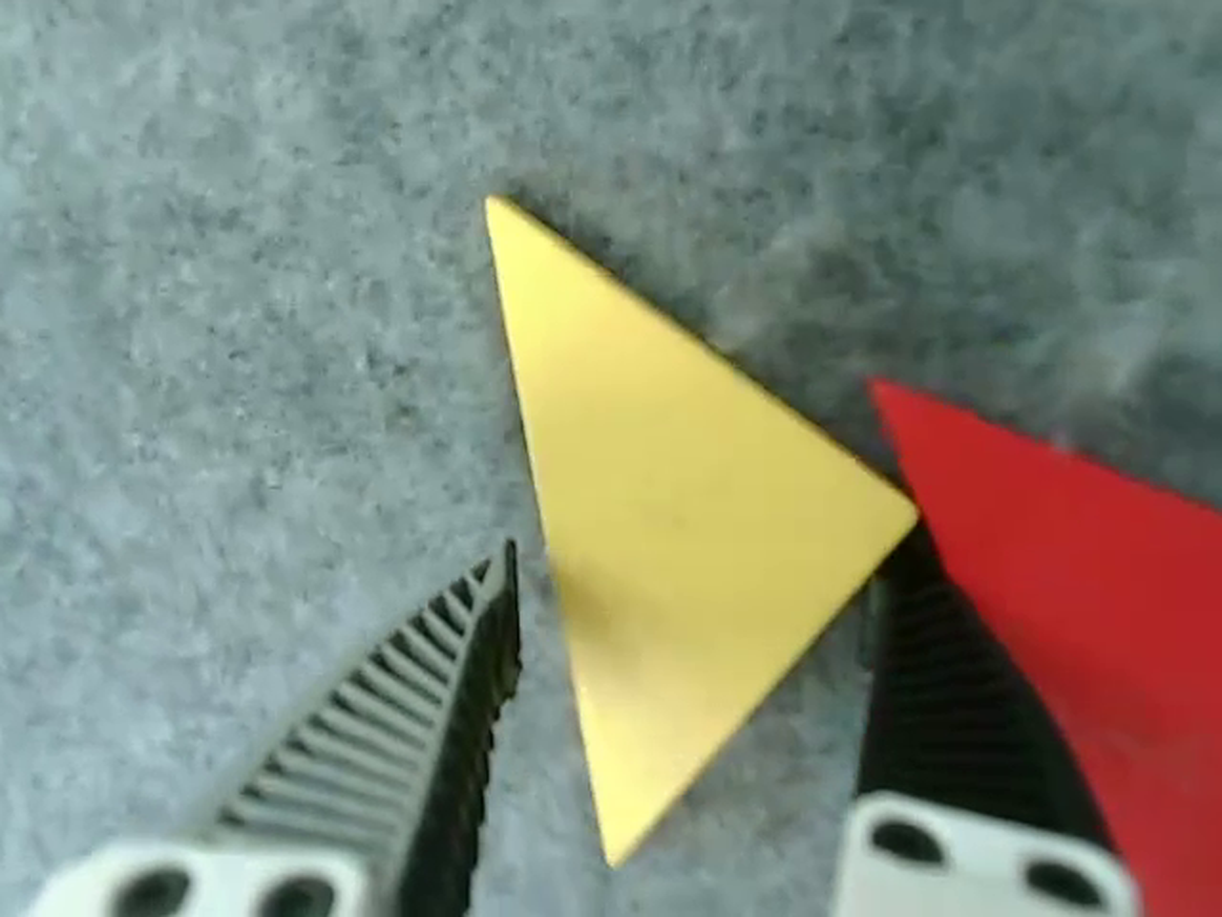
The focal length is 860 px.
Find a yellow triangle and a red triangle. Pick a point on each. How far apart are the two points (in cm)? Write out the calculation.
Yellow triangle: at (669, 553), depth ≈ 11.7 cm
Red triangle: at (1087, 593), depth ≈ 11.0 cm
Gap in the image plane ≈ 5.3 cm
Depth gap = 11.7 - 11.0 = 0.7 cm
Straight-line distance = √(gap in the image plane² + depth gap²) = √(5.3² + 0.7²) = 5.3 cm
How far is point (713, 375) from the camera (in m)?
0.111
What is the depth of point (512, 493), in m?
0.125
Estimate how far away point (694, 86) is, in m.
0.108
